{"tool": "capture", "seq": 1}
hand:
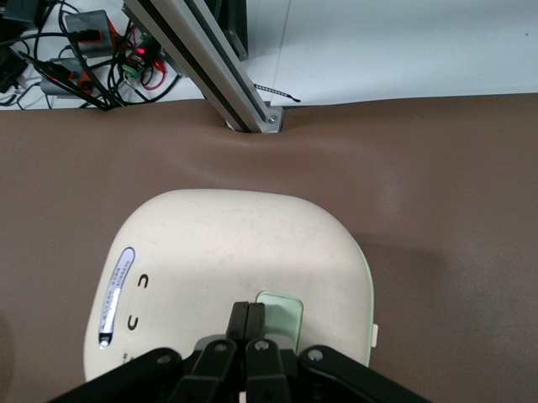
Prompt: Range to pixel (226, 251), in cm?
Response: 20 centimeters.

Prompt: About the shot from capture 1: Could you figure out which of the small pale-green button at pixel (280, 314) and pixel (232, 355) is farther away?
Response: The small pale-green button at pixel (280, 314).

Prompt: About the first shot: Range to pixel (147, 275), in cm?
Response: 20 centimeters.

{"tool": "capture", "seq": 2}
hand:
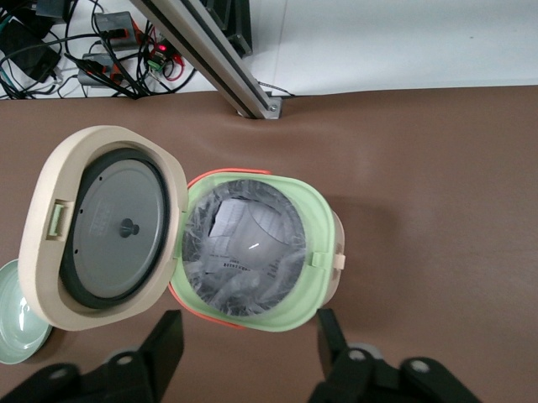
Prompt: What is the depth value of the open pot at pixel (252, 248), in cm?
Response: 32 centimeters.

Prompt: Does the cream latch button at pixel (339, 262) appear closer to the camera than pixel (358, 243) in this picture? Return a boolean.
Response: True

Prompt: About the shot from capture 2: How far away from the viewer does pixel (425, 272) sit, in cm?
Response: 44 centimeters.

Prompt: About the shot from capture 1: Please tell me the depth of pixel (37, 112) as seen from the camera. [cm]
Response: 61 centimeters.

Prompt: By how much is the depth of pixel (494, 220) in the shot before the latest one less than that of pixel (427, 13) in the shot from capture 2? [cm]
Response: 17 centimeters.

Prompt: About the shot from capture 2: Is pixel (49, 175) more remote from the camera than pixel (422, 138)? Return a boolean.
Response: False

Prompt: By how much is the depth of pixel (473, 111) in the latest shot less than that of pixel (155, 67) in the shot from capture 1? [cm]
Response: 9 centimeters.

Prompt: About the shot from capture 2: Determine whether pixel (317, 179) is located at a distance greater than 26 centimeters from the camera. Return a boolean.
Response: True

